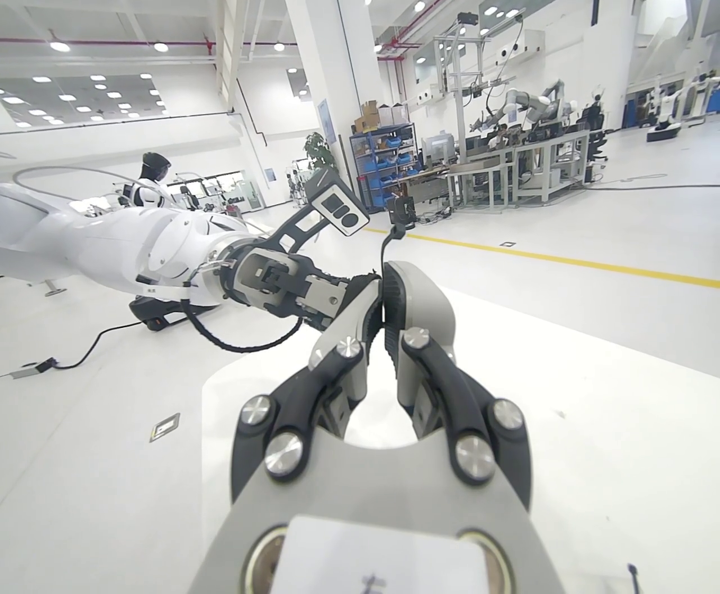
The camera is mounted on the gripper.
(1) Which is at less depth: pixel (247, 533) or pixel (382, 221)?
Solution: Pixel (247, 533)
(2) From the camera, how far is pixel (220, 241)? I need it in cm. Spell it out.
Solution: Twenty-five centimetres
(3) Does pixel (123, 99) lie beyond 1000 centimetres of the camera? Answer yes or no.
Solution: No
(4) the camera and pixel (374, 259) more than 500 centimetres apart? Answer yes or no.
Solution: No
(5) I'm wondering how far pixel (220, 241) is from pixel (123, 99). I need it in cm. Spell it out.
Solution: Eight hundred fifteen centimetres
(6) Of pixel (436, 278) and pixel (180, 124), which lies nearer to the camera?
Solution: Pixel (436, 278)
